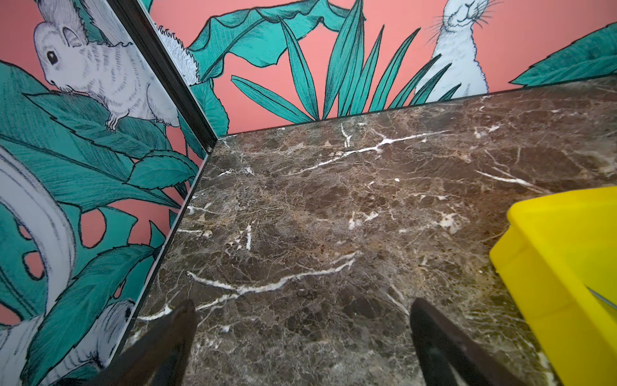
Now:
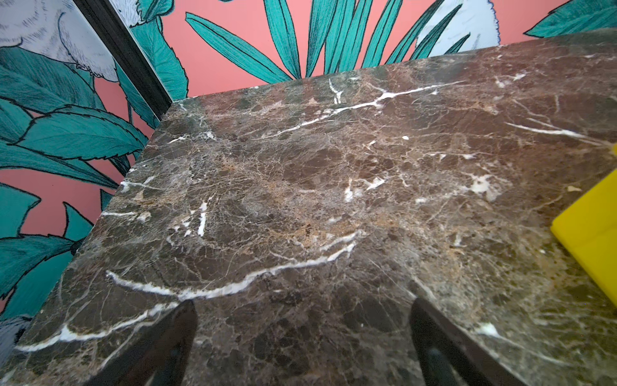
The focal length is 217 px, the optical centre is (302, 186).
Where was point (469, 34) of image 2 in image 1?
[460, 84]
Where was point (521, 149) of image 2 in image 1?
[482, 193]
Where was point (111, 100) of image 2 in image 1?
[175, 141]
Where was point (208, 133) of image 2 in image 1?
[248, 169]
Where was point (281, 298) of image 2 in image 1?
[304, 294]
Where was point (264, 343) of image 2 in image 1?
[294, 321]
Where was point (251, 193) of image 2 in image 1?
[282, 219]
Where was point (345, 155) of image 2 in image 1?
[351, 192]
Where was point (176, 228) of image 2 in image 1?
[231, 243]
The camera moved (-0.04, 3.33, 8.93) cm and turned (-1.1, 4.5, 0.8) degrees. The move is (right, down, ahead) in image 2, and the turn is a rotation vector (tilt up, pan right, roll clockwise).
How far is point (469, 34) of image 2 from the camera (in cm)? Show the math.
Match in image 1: (460, 84)
Lens distortion: small, but non-square pixels can throw off triangulation
Estimated depth ≈ 35.7 cm
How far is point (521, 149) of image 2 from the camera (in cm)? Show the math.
Match in image 1: (482, 193)
Lens distortion: small
Without the rotation = (482, 193) rotated by (1.1, -4.5, -0.8) degrees = (455, 186)
Parallax in x = 455 - 521 = -66 px
Pixels from centre = 455 - 302 = 153 px
Depth = (focal length · move right - pixels from centre · move ahead) / parallax = (217 · (-0.04) - 153 · 8.93) / (-66) = (-8.68 - 1366.29) / (-66) = -1374.97 / (-66) = 20.8 cm
